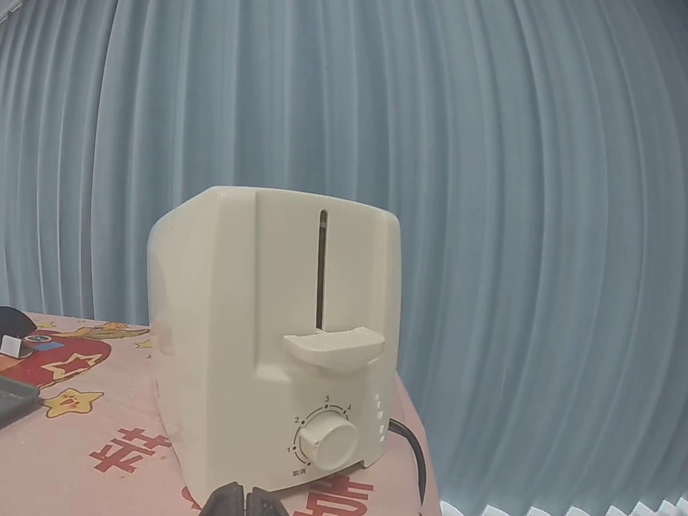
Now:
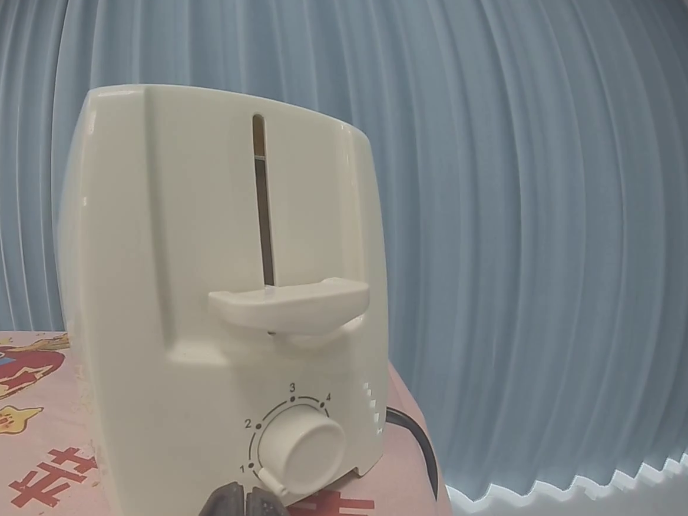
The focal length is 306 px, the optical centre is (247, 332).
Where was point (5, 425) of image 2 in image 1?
[72, 405]
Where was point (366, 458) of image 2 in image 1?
[370, 454]
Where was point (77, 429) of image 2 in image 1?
[139, 414]
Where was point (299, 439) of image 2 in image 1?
[327, 434]
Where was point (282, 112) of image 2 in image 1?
[340, 207]
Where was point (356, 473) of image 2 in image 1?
[362, 465]
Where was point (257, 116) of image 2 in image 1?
[324, 211]
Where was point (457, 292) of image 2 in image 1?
[474, 317]
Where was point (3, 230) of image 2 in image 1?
[41, 213]
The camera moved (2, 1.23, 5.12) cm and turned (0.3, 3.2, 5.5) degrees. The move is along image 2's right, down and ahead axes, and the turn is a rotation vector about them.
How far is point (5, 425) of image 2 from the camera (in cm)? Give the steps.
In image 1: (72, 405)
Lens distortion: too large to triangulate
Depth by eye ≈ 19.4 cm
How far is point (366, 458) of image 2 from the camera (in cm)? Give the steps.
In image 1: (370, 454)
Lens distortion: too large to triangulate
Depth by eye ≈ 13.3 cm
